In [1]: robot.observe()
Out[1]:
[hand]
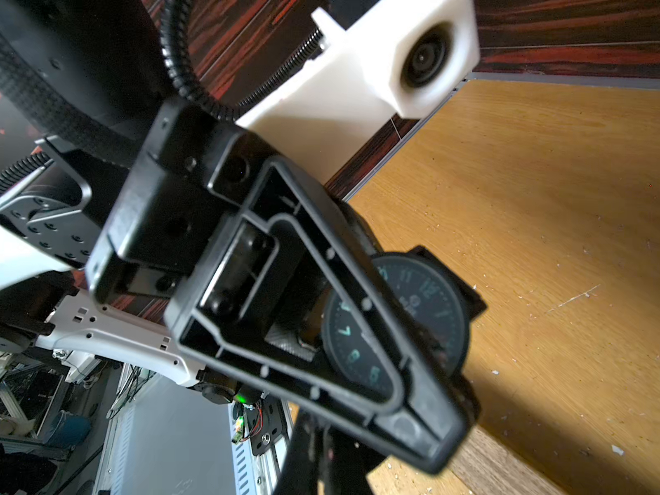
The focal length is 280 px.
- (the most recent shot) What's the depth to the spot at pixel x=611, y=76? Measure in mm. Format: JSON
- {"estimate_mm": 470}
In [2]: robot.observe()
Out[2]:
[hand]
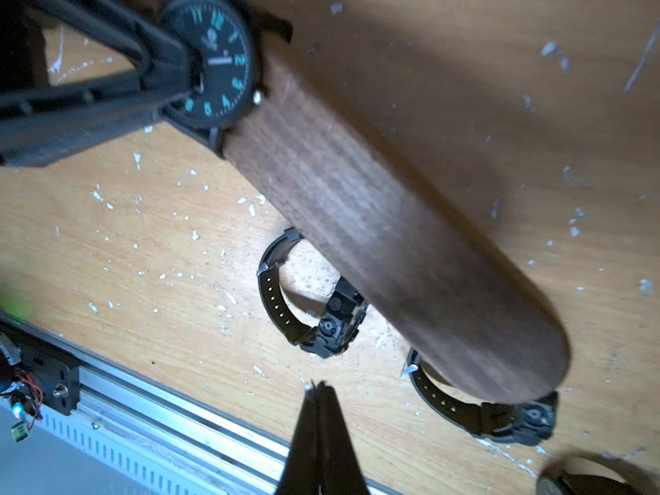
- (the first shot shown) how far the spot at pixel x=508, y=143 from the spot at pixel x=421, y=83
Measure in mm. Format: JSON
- {"estimate_mm": 506}
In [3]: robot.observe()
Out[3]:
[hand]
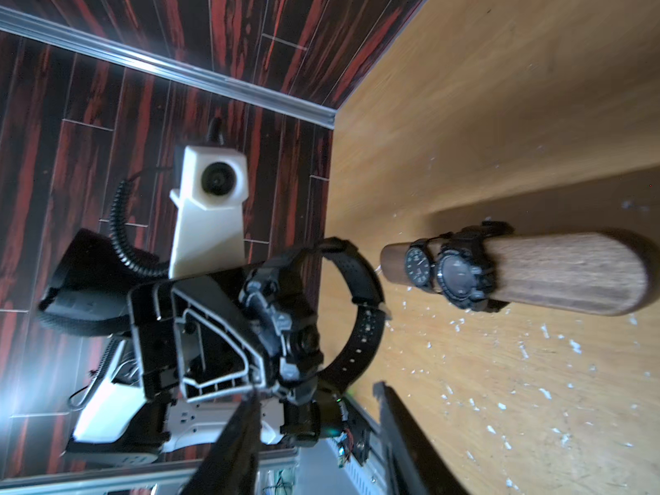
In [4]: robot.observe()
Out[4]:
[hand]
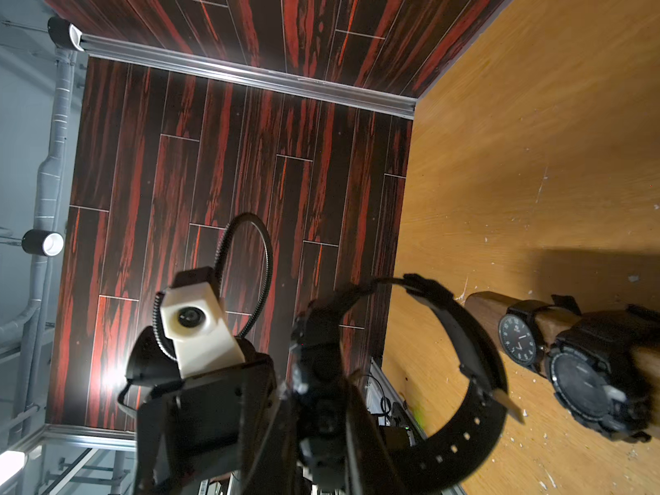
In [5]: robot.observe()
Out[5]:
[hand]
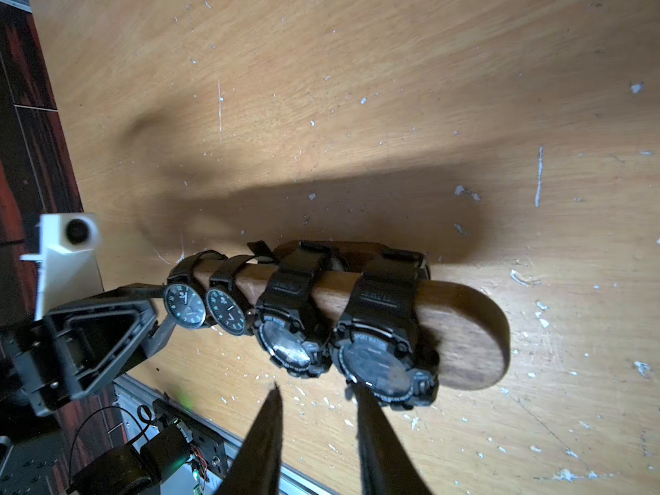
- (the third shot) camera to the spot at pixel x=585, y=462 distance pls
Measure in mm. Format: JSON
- {"estimate_mm": 234}
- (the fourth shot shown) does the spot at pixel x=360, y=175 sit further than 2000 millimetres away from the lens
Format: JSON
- {"estimate": false}
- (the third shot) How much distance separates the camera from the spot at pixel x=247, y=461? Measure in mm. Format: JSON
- {"estimate_mm": 75}
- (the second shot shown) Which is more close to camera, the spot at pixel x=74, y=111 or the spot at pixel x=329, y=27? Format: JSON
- {"estimate": "spot at pixel x=74, y=111"}
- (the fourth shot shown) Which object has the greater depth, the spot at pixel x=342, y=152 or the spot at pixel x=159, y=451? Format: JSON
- {"estimate": "spot at pixel x=342, y=152"}
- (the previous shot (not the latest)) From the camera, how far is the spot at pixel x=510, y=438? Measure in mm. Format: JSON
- {"estimate_mm": 354}
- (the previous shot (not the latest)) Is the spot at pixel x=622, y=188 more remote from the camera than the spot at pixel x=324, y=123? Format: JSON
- {"estimate": false}
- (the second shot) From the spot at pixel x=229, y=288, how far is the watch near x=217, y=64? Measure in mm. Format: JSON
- {"estimate_mm": 167}
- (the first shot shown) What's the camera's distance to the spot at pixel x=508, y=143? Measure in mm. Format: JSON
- {"estimate_mm": 508}
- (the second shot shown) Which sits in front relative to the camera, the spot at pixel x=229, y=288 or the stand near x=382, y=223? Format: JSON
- {"estimate": "stand near x=382, y=223"}
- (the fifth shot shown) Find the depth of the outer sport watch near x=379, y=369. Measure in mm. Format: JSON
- {"estimate_mm": 133}
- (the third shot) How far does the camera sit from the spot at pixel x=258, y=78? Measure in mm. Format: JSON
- {"estimate_mm": 787}
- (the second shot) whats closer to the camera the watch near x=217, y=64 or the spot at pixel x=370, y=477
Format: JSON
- {"estimate": "watch near x=217, y=64"}
